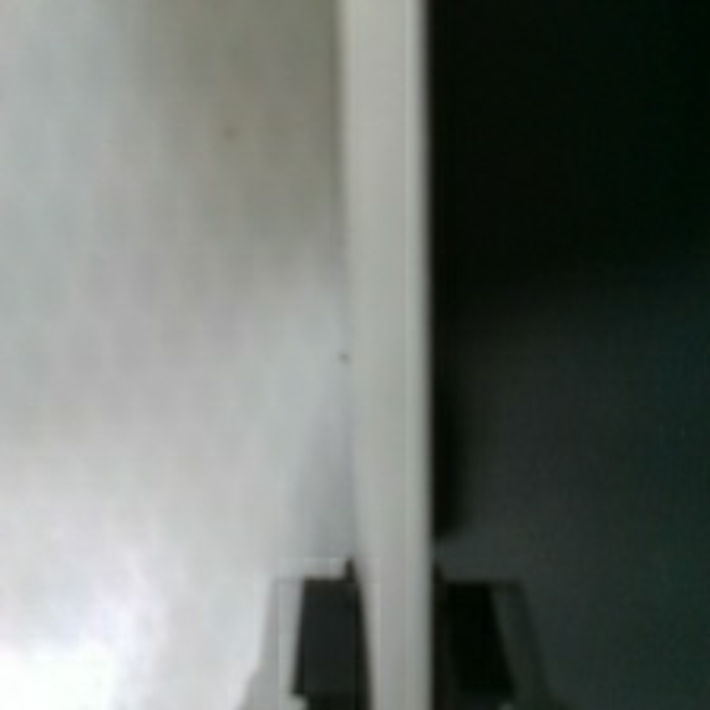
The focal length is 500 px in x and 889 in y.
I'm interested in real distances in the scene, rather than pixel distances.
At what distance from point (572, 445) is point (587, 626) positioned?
0.078 ft

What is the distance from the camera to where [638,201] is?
0.283ft

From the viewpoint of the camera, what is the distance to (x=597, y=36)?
0.080 m

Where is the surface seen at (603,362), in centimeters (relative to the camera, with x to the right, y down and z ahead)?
(4.5, 0.1, 9.2)

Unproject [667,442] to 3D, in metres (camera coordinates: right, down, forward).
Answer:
(0.059, 0.010, 0.096)

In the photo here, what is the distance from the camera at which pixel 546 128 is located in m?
0.082

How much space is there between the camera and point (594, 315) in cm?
9.0

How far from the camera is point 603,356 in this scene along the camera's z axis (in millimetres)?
92

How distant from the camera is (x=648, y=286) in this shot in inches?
3.53

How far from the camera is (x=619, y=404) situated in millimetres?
94

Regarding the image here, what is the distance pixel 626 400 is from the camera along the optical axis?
94 mm

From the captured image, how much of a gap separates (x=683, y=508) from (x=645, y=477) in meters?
0.010

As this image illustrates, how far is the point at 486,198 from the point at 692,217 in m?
0.037

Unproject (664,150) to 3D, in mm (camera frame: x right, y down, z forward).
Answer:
(51, -19, 85)

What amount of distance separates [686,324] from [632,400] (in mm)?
12

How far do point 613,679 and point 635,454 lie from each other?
0.029m

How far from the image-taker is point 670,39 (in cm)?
8.2

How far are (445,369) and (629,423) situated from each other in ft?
0.120
